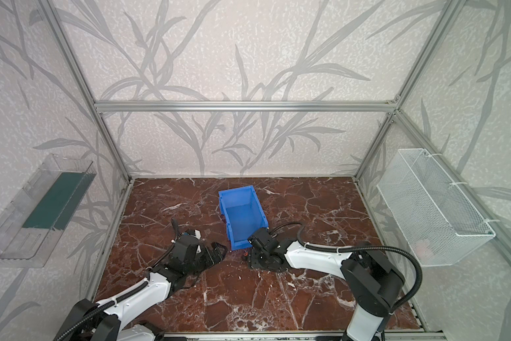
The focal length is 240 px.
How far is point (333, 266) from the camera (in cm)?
53.4
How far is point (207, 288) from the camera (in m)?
0.880
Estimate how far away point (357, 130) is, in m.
1.083
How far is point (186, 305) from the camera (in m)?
0.842
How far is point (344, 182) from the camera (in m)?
1.218
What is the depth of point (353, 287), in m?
0.496
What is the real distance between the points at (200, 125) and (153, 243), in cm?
53.8
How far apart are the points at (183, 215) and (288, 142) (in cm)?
58.9
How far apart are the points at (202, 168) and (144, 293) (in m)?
0.798
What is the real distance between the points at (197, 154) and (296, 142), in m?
0.476
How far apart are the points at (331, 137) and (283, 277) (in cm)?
66.6
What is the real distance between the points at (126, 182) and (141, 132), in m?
0.312
